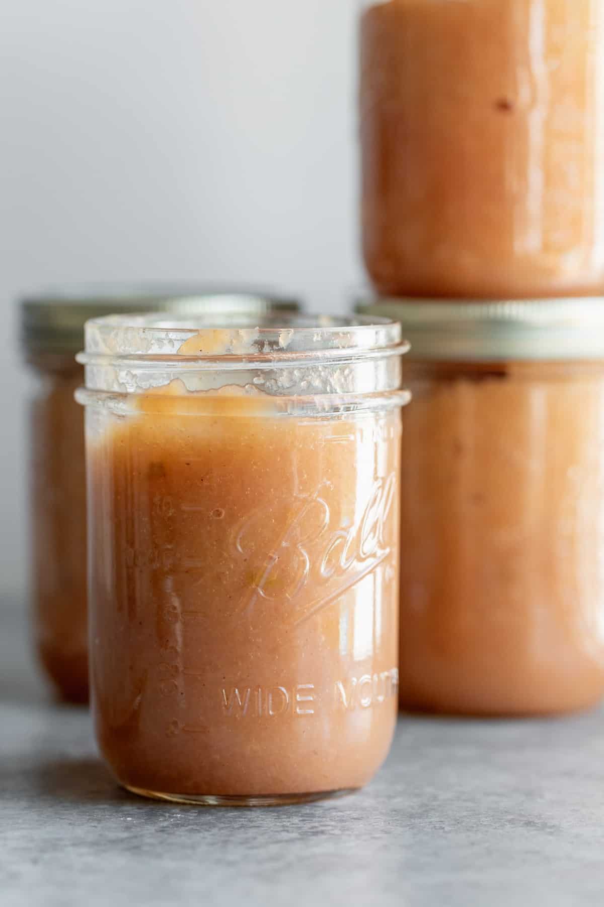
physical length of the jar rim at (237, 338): 8.1 cm.
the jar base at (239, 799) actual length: 6.0 cm.
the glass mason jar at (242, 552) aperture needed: 7.9 cm.
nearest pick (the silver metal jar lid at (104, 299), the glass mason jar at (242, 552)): The glass mason jar.
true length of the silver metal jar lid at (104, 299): 8.5 cm.
